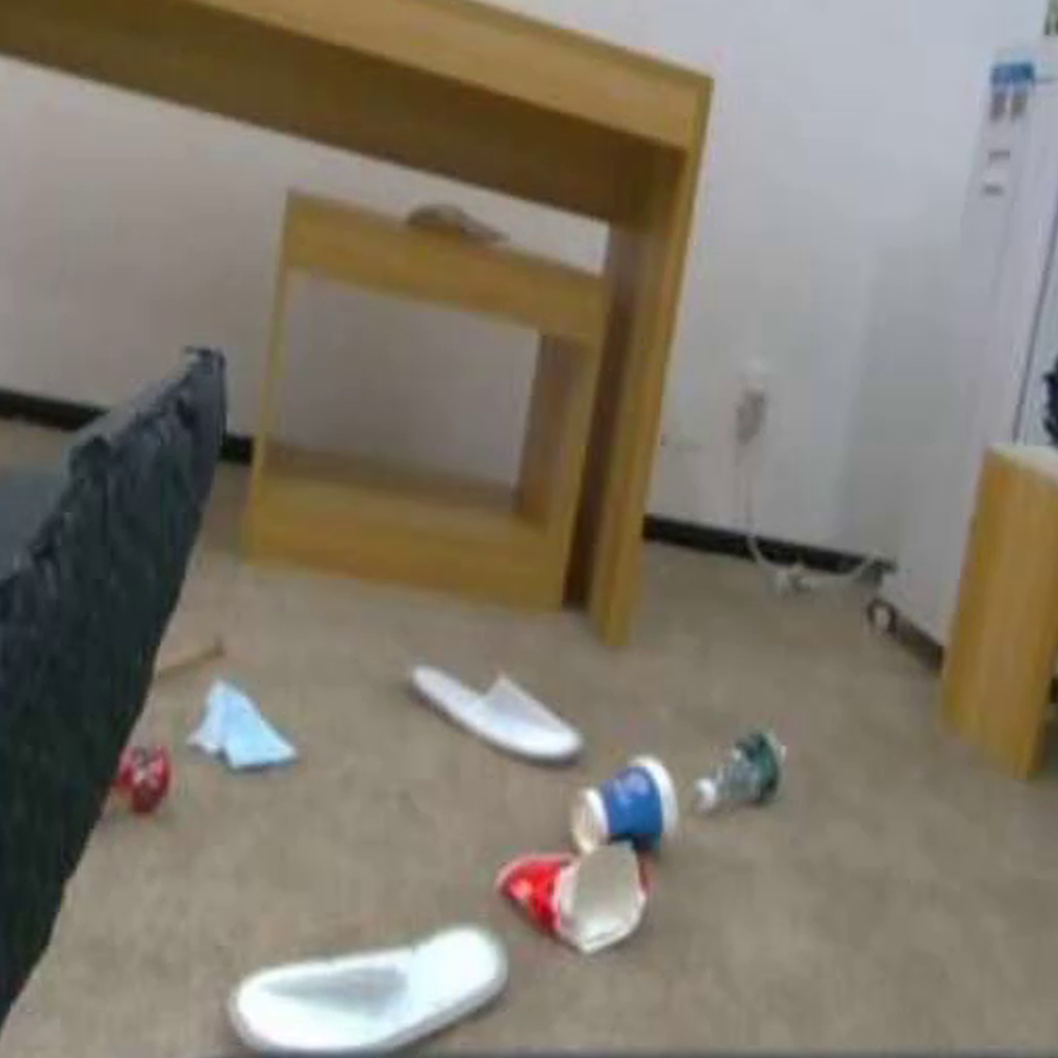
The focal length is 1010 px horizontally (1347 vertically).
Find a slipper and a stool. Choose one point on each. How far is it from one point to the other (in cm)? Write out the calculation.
Slipper: at (369, 1002), depth ≈ 85.7 cm
Stool: at (390, 523), depth ≈ 177.1 cm
Gap across the image ≈ 26.1 cm
Depth gap = 177.1 - 85.7 = 91.4 cm
Distance = sqrt(gap across the image^2 + depth gap^2) = sqrt(26.1^2 + 91.4^2) = 95.1 cm
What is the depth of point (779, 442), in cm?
250.4
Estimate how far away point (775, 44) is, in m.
2.38
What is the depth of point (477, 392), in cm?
229.8
